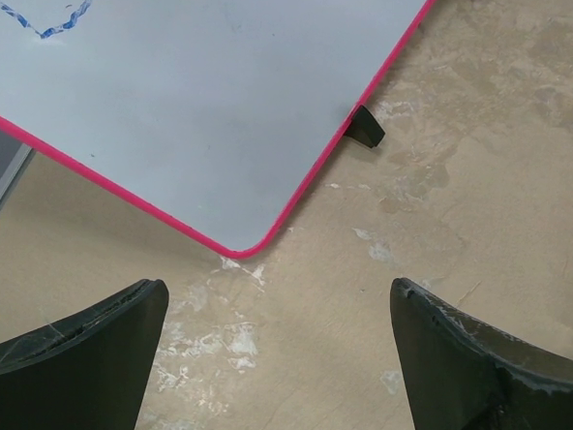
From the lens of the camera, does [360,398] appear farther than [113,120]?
Yes

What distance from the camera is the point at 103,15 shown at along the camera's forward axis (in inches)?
8.30

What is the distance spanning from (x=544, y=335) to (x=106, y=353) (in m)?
0.296

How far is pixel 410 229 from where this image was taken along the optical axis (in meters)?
0.308

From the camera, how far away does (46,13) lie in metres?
0.199

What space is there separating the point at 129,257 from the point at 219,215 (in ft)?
0.330

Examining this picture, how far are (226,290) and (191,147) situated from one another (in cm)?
11.7

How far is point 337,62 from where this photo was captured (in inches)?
11.11

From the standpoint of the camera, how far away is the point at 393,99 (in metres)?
0.326

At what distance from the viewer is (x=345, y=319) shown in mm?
302

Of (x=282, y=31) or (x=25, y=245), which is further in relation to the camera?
(x=25, y=245)

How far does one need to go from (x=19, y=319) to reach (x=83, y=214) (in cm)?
9.5

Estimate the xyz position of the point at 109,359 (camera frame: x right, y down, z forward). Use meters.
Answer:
(-0.044, 0.036, 0.104)

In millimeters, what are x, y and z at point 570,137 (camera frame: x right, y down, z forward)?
(215, -59, 307)

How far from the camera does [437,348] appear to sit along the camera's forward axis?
9.9 cm

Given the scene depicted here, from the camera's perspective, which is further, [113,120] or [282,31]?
[282,31]

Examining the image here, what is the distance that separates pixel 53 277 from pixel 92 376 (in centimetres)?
27.4

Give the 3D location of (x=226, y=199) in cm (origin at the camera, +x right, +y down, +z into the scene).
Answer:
(-3.9, -1.0, 27.3)

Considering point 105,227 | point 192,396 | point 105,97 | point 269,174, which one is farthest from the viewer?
point 105,227

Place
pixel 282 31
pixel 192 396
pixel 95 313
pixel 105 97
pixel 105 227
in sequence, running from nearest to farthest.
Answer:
pixel 95 313, pixel 105 97, pixel 282 31, pixel 192 396, pixel 105 227

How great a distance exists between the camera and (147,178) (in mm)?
244

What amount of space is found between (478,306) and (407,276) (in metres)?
0.054

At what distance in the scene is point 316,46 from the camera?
27.1 centimetres
